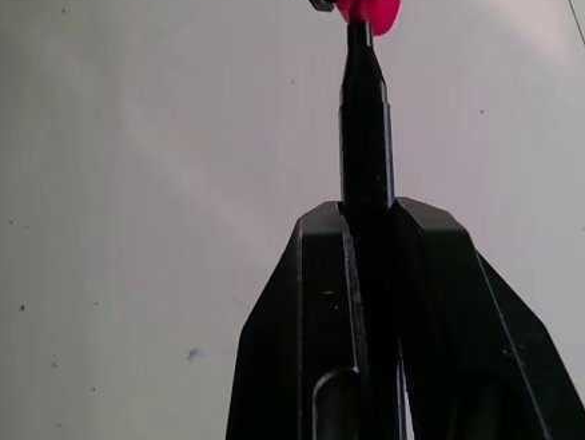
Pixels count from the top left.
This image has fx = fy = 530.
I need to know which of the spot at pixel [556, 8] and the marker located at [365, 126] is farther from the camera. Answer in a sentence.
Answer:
Between the spot at pixel [556, 8] and the marker located at [365, 126], the object deeper in the scene is the spot at pixel [556, 8].
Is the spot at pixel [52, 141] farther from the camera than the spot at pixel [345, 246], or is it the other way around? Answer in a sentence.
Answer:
Between the spot at pixel [345, 246] and the spot at pixel [52, 141], the one that lies farther from the camera is the spot at pixel [52, 141].
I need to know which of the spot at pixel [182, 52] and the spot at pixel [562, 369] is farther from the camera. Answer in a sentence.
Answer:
As for the spot at pixel [182, 52] and the spot at pixel [562, 369], the farther away is the spot at pixel [182, 52].
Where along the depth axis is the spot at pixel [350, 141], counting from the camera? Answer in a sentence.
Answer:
The spot at pixel [350, 141] sits 97 mm from the camera.
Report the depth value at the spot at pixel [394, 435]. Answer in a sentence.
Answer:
From the lens, the spot at pixel [394, 435] is about 78 mm away.
